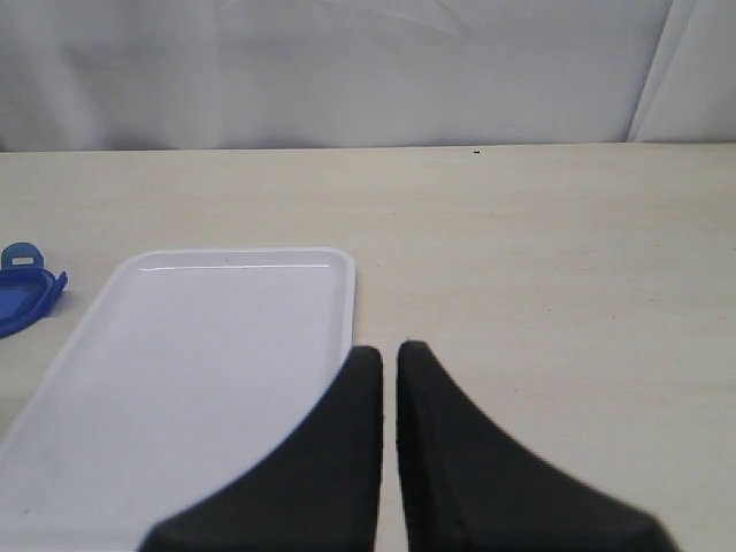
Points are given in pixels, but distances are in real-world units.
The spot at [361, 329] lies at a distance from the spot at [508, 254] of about 16.4 cm.
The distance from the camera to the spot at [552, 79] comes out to 64.6 cm.
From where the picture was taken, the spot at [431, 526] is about 6.6 cm away.
